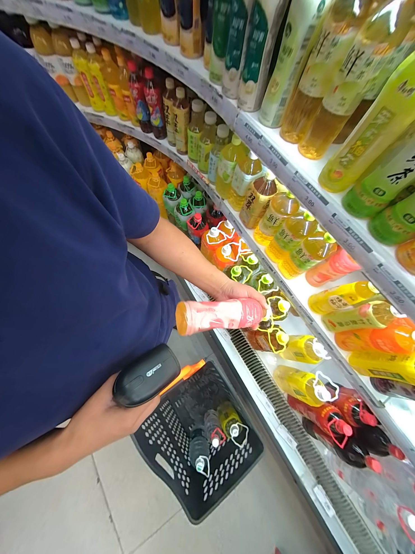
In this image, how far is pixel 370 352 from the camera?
50.6cm

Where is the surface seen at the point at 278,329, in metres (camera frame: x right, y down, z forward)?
(0.275, 0.204, 0.682)

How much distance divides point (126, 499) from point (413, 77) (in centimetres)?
204.5

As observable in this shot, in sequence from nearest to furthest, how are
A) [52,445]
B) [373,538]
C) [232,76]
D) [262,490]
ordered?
[52,445] < [232,76] < [373,538] < [262,490]

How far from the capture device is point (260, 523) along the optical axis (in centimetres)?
115.4

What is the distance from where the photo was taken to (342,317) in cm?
50.7

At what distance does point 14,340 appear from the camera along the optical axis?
0.157 meters

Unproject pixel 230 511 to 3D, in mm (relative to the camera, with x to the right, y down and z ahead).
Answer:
(160, 1595, 1191)

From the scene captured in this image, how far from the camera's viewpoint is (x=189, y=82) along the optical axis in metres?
0.561

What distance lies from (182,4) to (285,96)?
460mm

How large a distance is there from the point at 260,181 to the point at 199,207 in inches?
18.37

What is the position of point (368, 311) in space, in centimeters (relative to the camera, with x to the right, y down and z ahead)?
(39.9, 8.6, 43.2)

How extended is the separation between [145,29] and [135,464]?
2.237 metres

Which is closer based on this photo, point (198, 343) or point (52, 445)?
point (52, 445)

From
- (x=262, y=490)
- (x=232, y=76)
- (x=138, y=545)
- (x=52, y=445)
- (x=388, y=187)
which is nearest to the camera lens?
(x=52, y=445)

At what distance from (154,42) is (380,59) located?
69.0cm

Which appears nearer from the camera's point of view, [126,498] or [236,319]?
[236,319]

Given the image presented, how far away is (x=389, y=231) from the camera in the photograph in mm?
307

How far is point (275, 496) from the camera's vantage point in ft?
4.020

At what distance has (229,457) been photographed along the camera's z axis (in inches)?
34.49

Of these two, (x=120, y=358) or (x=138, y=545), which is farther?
(x=138, y=545)

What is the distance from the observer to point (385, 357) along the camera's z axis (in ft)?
1.497

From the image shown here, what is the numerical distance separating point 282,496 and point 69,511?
1384 millimetres
